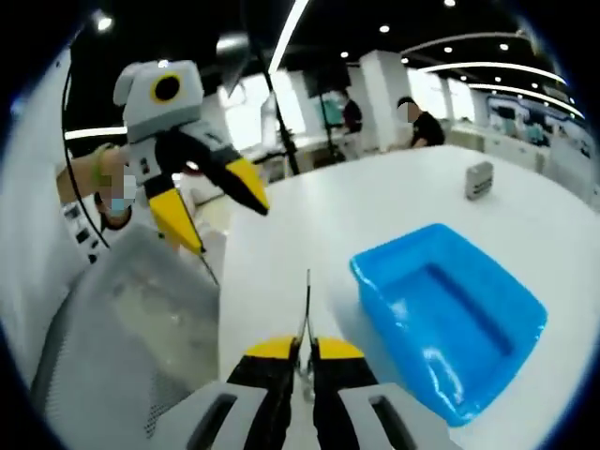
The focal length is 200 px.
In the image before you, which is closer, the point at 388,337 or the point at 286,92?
the point at 388,337

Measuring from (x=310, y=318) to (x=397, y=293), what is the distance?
0.317ft

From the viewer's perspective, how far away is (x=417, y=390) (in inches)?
3.80

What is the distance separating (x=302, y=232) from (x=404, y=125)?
4.04 metres

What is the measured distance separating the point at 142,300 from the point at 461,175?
73.6 centimetres

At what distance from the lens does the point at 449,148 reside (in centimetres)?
73.9

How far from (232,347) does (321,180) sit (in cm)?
54.5

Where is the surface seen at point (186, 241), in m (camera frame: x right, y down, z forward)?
(-0.067, 0.001, 0.101)

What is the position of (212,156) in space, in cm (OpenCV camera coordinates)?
(-7.0, -6.5, 13.3)

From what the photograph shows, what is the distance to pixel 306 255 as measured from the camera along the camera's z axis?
11.60 inches

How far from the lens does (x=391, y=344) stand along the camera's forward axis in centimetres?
13.5

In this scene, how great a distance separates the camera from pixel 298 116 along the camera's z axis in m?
3.68

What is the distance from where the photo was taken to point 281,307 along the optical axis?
0.22 m

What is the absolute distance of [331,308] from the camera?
0.663ft

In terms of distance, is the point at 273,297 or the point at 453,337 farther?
the point at 273,297

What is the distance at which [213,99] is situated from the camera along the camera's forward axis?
3.14m

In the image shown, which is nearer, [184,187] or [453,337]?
[453,337]
